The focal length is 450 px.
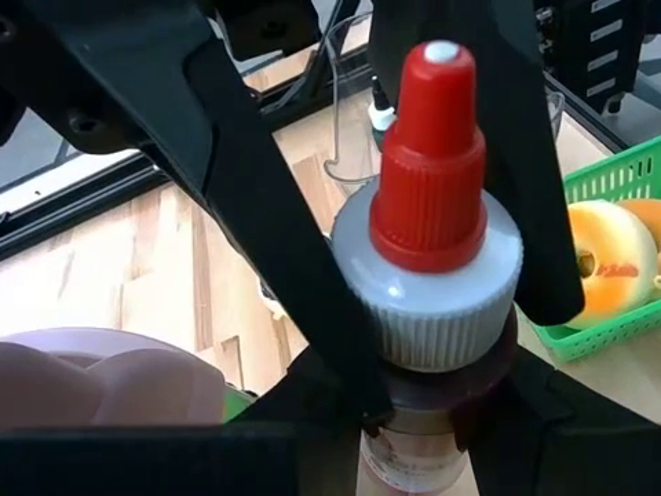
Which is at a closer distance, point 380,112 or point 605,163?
point 605,163

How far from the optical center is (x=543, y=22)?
55.8cm

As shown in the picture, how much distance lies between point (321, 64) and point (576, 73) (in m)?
0.36

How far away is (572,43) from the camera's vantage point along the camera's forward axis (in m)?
0.57

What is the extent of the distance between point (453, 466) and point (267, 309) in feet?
1.07

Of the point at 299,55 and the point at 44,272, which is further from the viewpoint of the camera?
the point at 299,55

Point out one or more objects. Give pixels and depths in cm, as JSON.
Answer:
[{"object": "white cap", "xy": [438, 334], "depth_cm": 5.7}, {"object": "small bottle", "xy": [428, 236], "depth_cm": 5.3}]

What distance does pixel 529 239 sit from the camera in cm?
6.1

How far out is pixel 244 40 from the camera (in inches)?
4.11

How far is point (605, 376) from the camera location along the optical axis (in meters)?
0.26

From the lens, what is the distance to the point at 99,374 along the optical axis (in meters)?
0.10

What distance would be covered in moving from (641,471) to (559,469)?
0.01 metres

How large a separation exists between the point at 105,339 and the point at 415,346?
12.5 cm

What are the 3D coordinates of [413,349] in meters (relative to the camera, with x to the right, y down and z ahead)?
(0.011, 0.014, 0.060)

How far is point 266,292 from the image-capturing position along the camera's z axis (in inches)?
15.18

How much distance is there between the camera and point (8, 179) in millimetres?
3005

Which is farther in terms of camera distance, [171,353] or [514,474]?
[171,353]

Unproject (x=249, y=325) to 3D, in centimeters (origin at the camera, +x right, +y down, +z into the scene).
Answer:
(-7.0, 6.9, 40.1)
